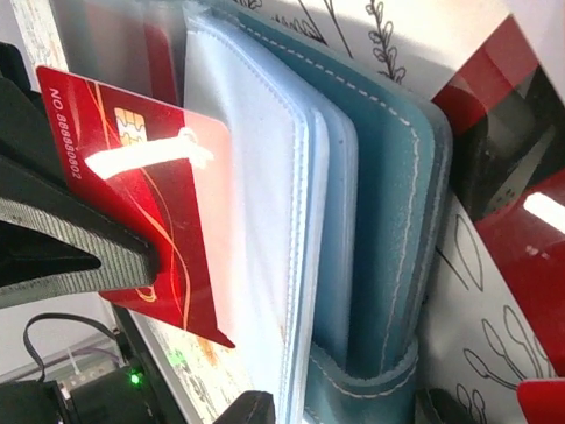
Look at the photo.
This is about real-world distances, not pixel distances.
Give me the direct distance from point (82, 164) to point (465, 154). Answer: 11.0 cm
Give me the direct distance from point (115, 199) to point (64, 99). Answer: 2.9 cm
Give me the direct distance from point (326, 315) to point (263, 283). Answer: 2.2 cm
the depth at point (326, 315)? Answer: 8.9 cm
